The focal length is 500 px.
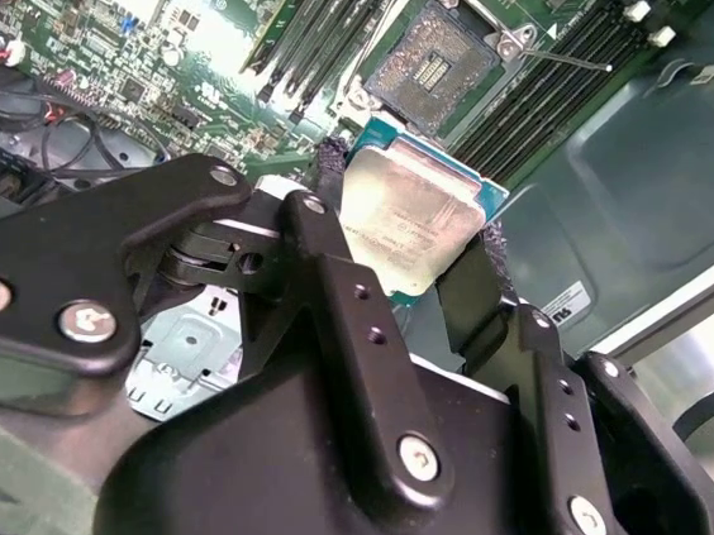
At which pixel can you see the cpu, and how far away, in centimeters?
(409, 220), 14.4 centimeters

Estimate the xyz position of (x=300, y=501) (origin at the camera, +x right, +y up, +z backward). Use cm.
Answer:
(-0.6, -2.7, -5.8)

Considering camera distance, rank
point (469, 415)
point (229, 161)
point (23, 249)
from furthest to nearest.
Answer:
point (229, 161), point (469, 415), point (23, 249)

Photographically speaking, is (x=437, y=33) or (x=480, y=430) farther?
(x=437, y=33)

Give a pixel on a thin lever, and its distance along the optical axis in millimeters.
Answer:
[577, 63], 267 millimeters

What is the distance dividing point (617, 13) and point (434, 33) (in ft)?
0.303

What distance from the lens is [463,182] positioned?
140 millimetres

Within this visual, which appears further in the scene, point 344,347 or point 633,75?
point 633,75

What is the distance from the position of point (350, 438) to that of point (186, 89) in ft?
0.900

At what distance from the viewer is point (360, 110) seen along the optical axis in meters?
0.284

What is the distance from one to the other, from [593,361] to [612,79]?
0.222 metres

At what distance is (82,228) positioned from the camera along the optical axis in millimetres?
74

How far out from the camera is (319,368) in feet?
0.253

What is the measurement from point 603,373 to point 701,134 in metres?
0.169

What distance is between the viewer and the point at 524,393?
94mm

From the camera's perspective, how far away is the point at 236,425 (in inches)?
2.46

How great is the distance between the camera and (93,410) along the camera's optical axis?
6.2 cm

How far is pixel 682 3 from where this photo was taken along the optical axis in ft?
0.817

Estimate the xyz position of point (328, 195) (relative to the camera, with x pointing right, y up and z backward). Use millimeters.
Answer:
(-7, 18, -123)
